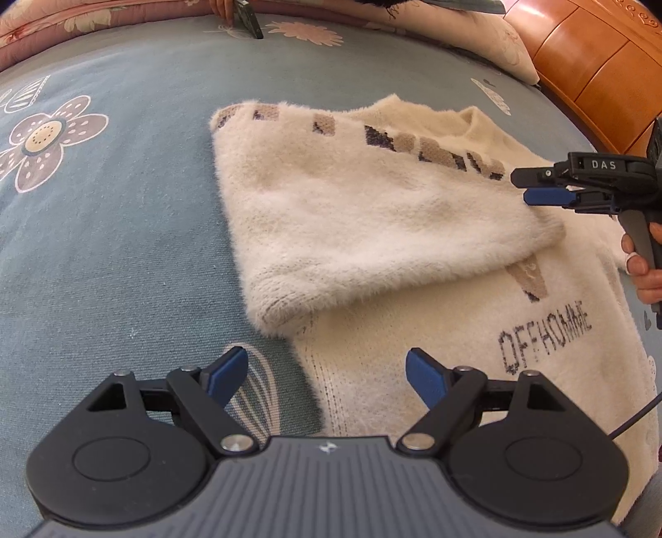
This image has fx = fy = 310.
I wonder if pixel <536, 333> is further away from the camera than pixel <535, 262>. No.
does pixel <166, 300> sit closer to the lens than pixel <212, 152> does Yes.
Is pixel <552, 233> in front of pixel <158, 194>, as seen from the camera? No.
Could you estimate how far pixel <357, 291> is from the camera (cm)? Around 16 centimetres.
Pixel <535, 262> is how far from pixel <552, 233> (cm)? Around 4 centimetres.
